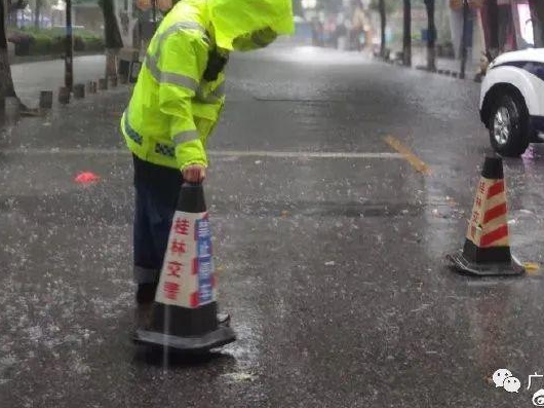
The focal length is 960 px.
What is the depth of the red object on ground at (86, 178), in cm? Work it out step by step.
Endpoints: (74, 177), (99, 177)
Physical size ≈ 25.5 cm
Apparent size = 99 − 74 = 25 px
Depth = focal length × physical size ÷ apparent size = 960 × 25.5 ÷ 25 = 979.2 cm
